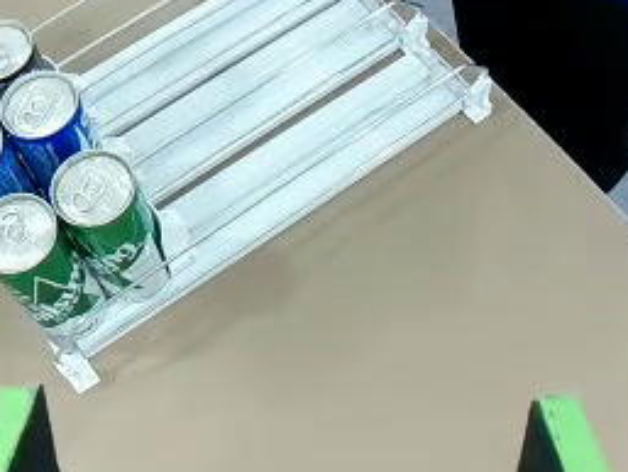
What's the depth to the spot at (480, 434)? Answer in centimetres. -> 57
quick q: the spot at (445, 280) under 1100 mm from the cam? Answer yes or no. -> Yes
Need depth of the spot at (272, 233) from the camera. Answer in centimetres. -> 64
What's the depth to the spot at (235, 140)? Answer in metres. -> 0.67
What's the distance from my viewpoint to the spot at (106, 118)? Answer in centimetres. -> 68
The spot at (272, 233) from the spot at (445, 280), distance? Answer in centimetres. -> 13
